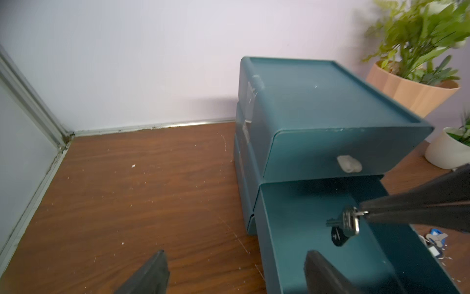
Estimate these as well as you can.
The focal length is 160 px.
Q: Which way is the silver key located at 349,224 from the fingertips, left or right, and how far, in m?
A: From here, 0.096 m to the right.
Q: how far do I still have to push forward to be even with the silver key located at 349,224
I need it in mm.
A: About 37 mm.
